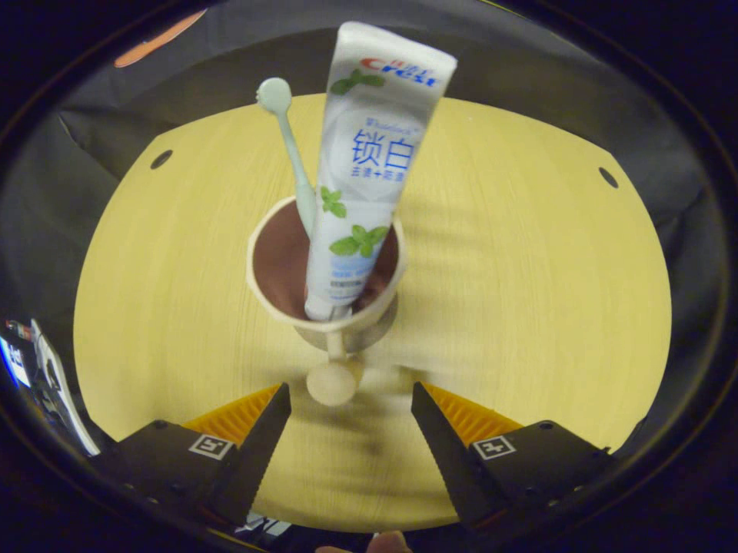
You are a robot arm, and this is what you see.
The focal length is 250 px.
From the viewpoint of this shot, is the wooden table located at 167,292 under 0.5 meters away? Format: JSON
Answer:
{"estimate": true}
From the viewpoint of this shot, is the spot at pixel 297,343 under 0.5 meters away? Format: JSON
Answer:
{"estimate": true}
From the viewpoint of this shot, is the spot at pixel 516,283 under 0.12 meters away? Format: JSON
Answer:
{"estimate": false}
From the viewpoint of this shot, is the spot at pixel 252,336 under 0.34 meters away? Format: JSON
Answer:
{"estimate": true}
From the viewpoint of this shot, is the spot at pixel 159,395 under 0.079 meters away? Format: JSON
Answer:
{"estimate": false}
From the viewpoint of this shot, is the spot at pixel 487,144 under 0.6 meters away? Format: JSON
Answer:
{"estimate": true}
